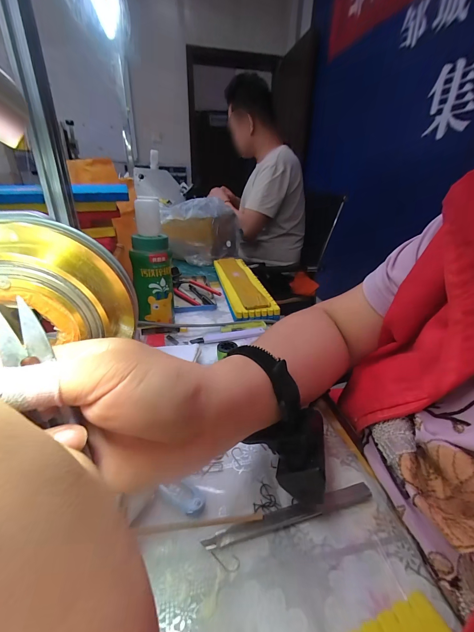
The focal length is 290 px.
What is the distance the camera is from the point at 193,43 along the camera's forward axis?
1.386 metres

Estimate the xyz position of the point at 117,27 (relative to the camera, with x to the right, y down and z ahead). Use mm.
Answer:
(-398, -961, 963)

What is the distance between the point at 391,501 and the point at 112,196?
1.469 feet

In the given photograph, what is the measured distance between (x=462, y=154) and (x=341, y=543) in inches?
60.38

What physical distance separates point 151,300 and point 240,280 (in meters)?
0.223

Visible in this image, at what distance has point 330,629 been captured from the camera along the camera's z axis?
163mm

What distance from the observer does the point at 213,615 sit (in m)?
0.167

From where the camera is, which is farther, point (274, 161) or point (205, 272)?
point (274, 161)

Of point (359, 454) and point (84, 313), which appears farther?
point (359, 454)

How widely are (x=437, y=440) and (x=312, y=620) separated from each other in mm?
128

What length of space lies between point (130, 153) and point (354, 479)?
2.504 m

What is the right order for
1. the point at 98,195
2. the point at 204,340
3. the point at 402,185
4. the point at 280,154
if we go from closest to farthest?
the point at 98,195, the point at 204,340, the point at 280,154, the point at 402,185

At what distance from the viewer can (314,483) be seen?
7.63 inches

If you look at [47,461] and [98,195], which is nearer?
[47,461]

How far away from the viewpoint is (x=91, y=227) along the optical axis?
40.8cm

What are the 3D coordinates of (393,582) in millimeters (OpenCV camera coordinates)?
(100, 170, 184)

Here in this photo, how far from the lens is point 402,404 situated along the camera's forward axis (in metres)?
0.213

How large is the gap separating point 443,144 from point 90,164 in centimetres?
143.0

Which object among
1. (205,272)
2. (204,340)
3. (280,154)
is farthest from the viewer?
(280,154)

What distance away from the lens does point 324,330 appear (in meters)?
0.293

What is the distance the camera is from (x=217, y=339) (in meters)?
0.450

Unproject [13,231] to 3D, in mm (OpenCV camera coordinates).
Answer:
(-127, -48, 165)

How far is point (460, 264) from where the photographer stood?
194 mm
